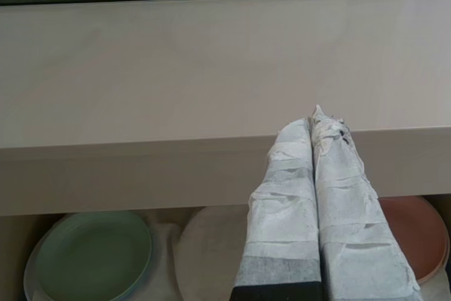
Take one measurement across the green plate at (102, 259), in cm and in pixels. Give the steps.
True size ≈ 19.4 cm
Edges: (36, 263), (150, 257)
Size in pixels = √((150 - 36)² + (263 - 257)²) = 114 px
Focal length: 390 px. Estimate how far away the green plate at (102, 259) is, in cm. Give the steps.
Depth = focal length · true size / size in pixels = 390 · 19.4 / 114 = 66.4 cm
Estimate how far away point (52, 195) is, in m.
0.342
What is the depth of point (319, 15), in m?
0.455
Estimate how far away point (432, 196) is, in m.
0.741
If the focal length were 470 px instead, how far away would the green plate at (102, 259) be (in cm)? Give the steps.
Depth = focal length · true size / size in pixels = 470 · 19.4 / 114 = 80.0 cm
